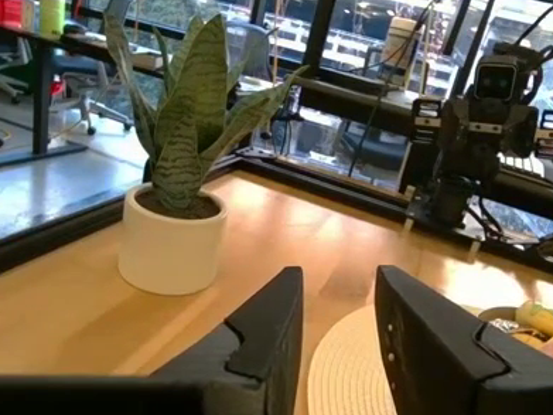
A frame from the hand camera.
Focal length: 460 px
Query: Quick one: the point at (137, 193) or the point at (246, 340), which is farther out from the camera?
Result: The point at (137, 193)
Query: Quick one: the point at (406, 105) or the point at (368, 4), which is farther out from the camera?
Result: The point at (368, 4)
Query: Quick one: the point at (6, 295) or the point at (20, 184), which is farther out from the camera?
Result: The point at (20, 184)
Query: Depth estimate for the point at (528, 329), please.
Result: 43.0 cm
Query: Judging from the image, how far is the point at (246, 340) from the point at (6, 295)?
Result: 37.6 cm
